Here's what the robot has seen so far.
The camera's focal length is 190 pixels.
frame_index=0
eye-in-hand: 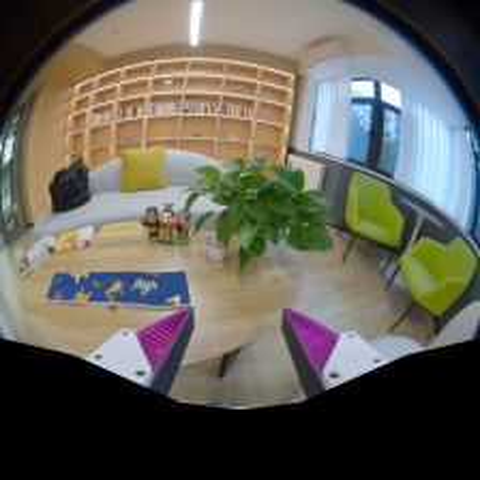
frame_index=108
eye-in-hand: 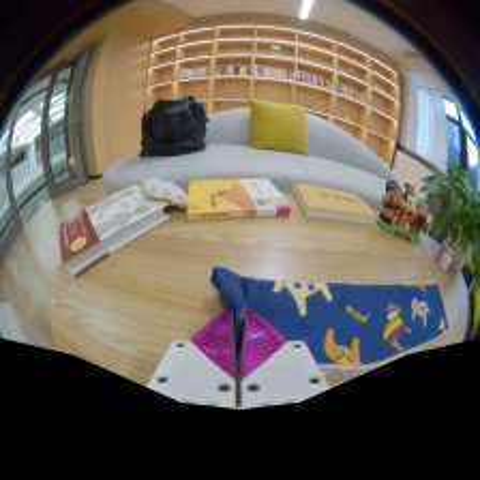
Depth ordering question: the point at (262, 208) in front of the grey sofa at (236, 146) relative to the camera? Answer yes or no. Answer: Yes.
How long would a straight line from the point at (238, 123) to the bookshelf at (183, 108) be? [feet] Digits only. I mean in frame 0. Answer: 3.1
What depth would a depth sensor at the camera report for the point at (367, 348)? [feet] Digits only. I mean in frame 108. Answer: 0.5
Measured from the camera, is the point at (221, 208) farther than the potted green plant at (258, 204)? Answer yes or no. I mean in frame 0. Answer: Yes.
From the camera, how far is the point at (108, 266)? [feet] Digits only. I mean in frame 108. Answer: 0.8
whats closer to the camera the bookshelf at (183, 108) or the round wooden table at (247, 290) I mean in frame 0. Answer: round wooden table
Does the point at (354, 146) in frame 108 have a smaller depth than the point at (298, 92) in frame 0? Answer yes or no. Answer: Yes.
